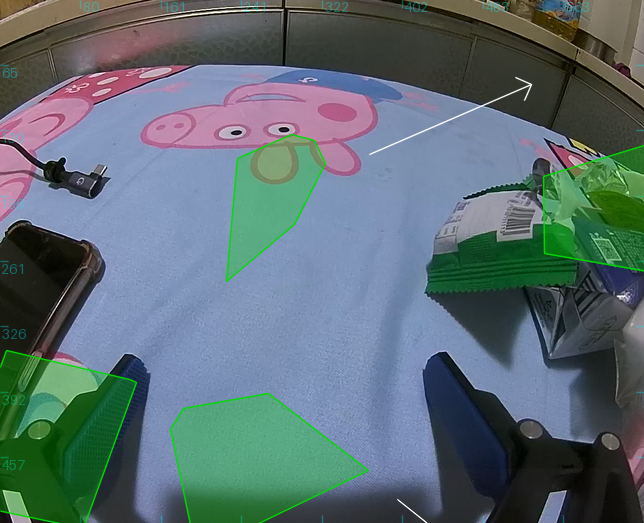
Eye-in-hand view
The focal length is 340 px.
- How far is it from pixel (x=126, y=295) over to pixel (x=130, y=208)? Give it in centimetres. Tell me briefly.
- Best guess: 5.8 cm.
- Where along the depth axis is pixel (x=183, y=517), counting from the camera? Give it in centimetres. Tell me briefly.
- Depth: 7.6 cm.
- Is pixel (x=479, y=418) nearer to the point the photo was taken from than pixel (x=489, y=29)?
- yes
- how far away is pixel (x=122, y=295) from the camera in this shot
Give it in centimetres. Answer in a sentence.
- It's roughly 12.5 cm from the lens.
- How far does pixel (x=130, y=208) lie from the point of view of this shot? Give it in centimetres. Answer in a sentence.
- It's about 15.8 cm away.
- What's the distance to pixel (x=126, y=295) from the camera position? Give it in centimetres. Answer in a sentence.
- That's 12.5 cm.
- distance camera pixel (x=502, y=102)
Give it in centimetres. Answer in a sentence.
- I'd say 64.6 cm.
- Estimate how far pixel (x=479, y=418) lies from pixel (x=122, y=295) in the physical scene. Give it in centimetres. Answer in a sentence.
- That's roughly 13.8 cm.
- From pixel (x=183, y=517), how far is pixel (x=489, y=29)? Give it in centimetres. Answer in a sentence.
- That's roughly 79.6 cm.
